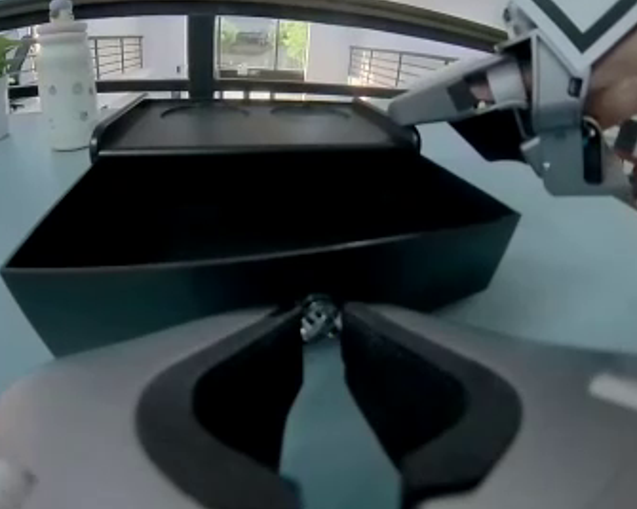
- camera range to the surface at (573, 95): 10.7 cm
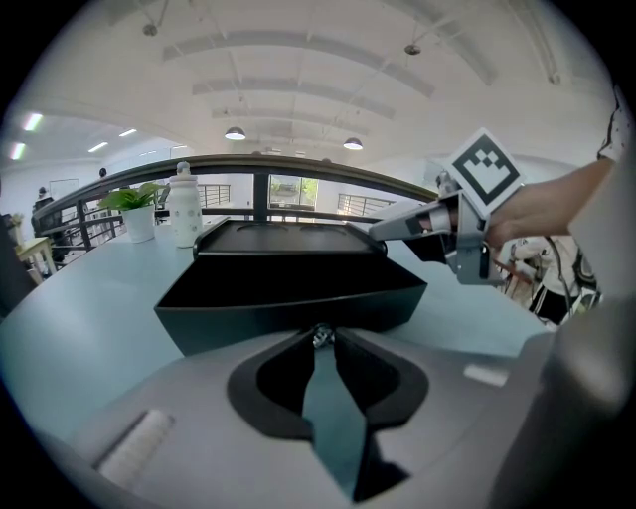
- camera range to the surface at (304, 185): 679.0 cm
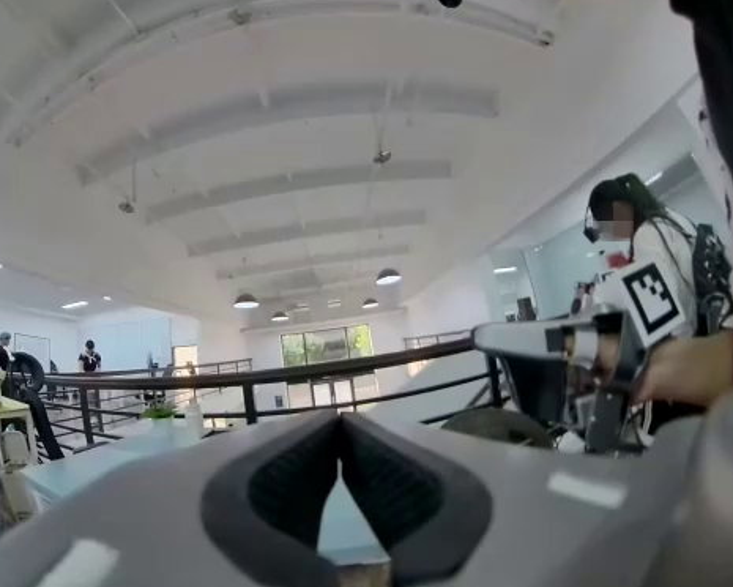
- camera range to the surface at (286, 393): 753.0 cm
